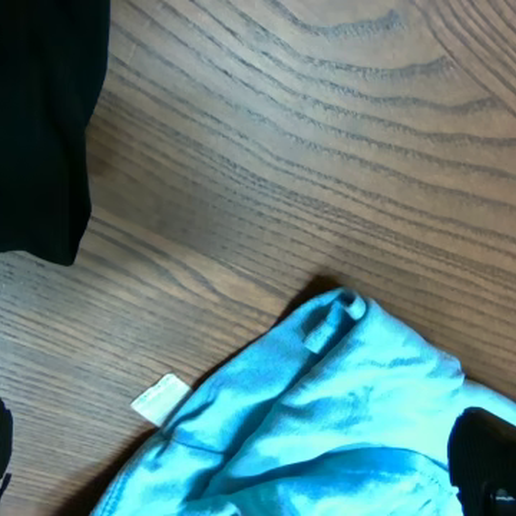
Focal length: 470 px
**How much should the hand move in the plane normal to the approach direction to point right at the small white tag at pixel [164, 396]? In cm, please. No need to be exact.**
Left by 3 cm, down by 9 cm.

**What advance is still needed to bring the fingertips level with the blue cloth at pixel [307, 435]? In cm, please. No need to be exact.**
Roughly 9 cm.

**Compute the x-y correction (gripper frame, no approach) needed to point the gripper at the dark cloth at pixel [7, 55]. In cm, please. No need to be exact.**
Left by 5 cm, up by 7 cm.

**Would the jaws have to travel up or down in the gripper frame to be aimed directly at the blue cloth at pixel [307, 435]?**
Down.

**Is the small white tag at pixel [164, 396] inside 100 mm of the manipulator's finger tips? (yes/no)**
No.

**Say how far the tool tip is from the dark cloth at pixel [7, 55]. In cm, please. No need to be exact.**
Roughly 9 cm.

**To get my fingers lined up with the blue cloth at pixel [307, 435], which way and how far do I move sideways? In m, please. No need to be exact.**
Right by 0.03 m.

